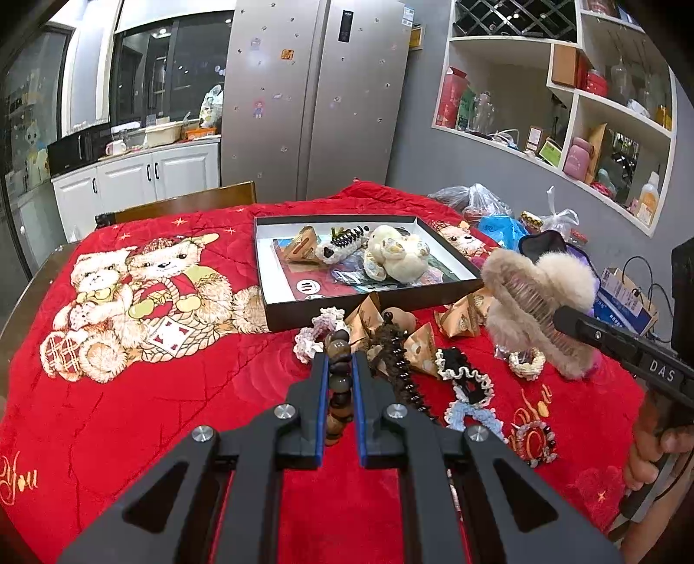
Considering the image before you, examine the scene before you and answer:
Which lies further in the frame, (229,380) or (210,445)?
(229,380)

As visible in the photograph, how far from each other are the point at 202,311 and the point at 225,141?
3.552 ft

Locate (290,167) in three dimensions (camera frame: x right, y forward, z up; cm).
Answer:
(-24.4, 120.5, 60.8)

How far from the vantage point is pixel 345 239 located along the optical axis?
0.38m

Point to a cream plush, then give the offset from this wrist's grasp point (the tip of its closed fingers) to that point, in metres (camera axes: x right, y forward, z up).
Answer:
(397, 258), offset (0.070, 0.186, 0.073)

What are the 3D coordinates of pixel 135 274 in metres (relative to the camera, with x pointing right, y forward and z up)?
(-0.303, 0.310, 0.024)

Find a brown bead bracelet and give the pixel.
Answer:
(339, 382)

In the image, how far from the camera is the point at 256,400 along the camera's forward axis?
20.9 cm

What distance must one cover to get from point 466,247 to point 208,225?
19.62 inches

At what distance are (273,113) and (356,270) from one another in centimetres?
106.0

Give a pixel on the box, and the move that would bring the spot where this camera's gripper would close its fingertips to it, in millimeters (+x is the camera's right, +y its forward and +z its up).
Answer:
(278, 304), offset (-60, 123, 21)

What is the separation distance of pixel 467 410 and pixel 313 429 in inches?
7.85

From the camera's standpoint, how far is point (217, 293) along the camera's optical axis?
0.31m

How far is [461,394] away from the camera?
224 mm

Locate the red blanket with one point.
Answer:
(174, 391)

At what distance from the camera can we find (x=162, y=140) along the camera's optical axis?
120.0cm

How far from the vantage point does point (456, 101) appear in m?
0.89

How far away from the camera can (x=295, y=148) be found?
114.9cm

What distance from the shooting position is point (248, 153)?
1.09 m

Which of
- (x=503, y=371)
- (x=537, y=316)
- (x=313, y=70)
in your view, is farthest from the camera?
(x=313, y=70)
